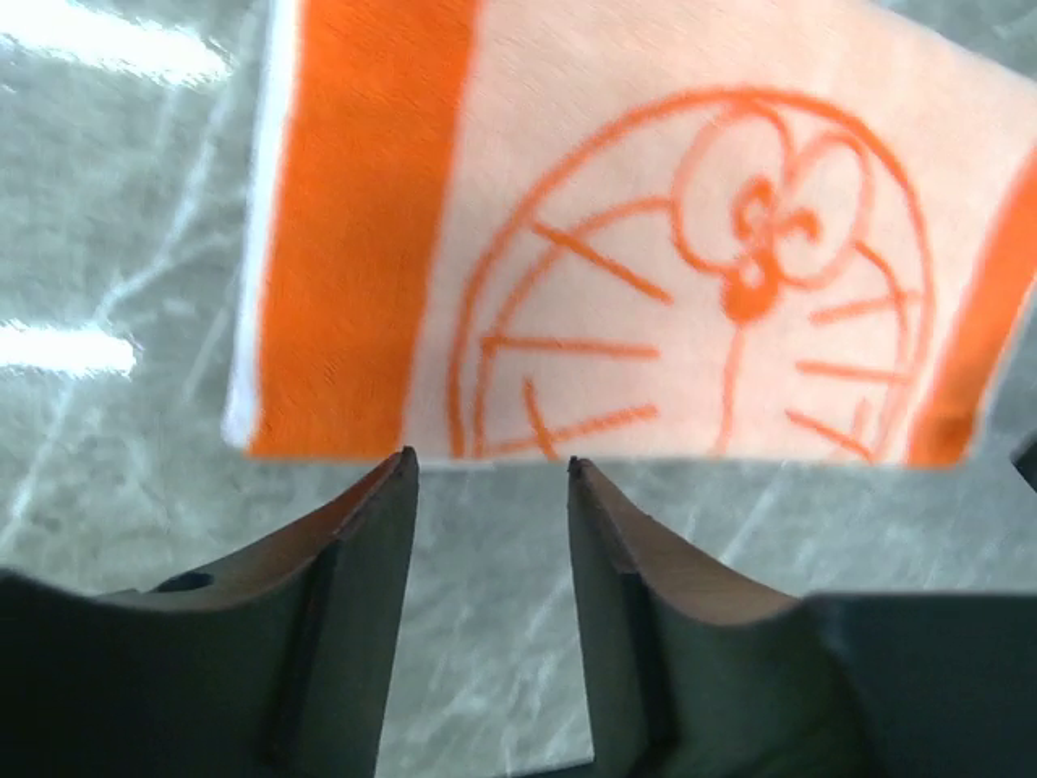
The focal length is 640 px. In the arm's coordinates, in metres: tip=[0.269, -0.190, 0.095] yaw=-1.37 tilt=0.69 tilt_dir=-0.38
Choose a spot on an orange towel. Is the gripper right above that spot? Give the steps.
Orange towel: pixel (603, 227)
Spot straight below the gripper: (408, 381)
Error right in the image: about 0.072 m
Error up in the image: about 0.050 m
Image right, in the arm's axes = (cos(yaw), sin(yaw)) = (cos(-1.37), sin(-1.37)) = (0.199, -0.980)
Image up, in the arm's axes = (-sin(yaw), cos(yaw)) = (0.980, 0.199)
Move = error right * image right + error up * image up = 0.072 * (0.199, -0.980) + 0.050 * (0.980, 0.199) = (0.063, -0.061) m
Goal = tip + move = (0.269, -0.190) + (0.063, -0.061) = (0.332, -0.251) m
Distance to move = sqrt(0.063^2 + (-0.061)^2) = 0.088 m
Lined up (within 0.02 m)? 0.088 >= 0.02, so no
